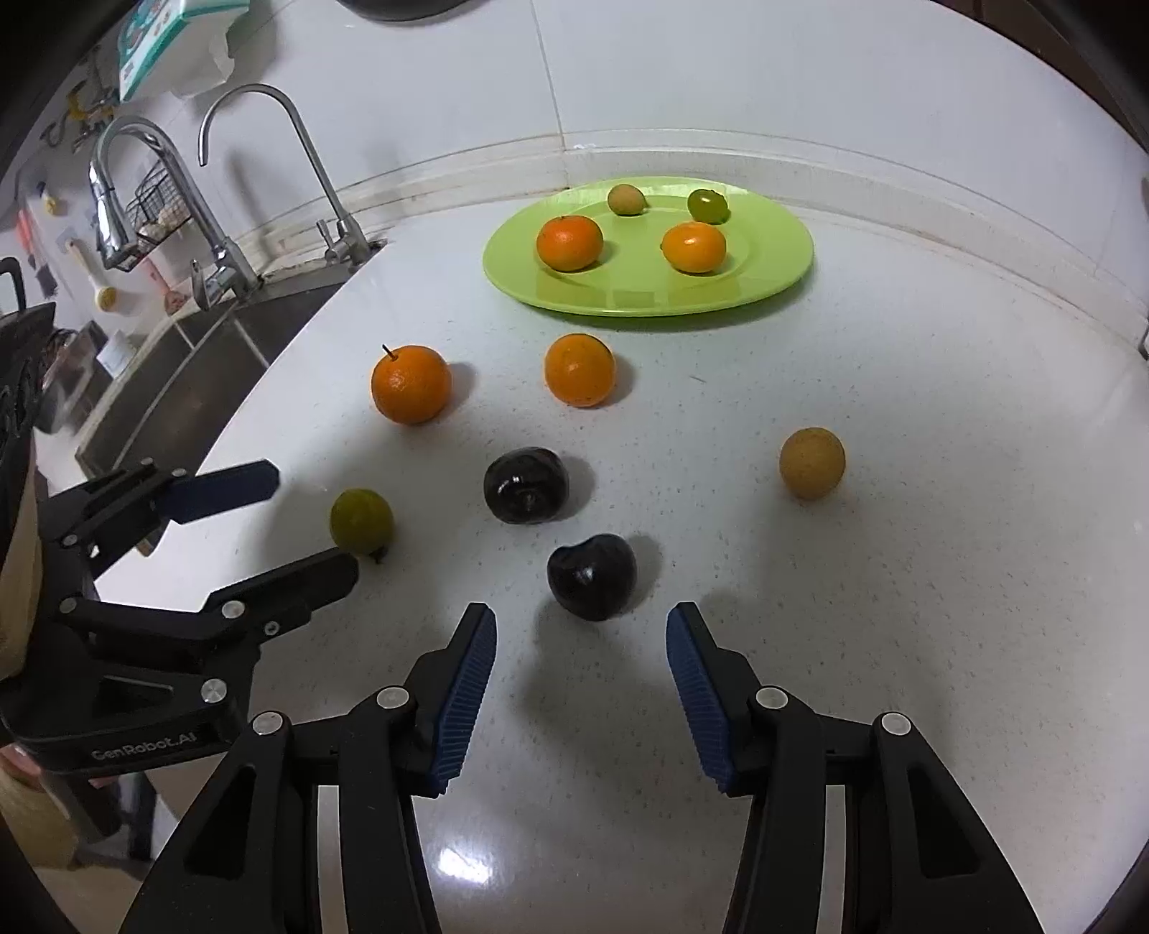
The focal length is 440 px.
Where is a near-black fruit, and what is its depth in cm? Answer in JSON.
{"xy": [592, 575], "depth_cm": 12.9}
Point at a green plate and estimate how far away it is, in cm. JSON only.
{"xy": [632, 280], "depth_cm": 23.9}
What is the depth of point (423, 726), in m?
0.07
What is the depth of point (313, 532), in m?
0.18
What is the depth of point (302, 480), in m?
0.20
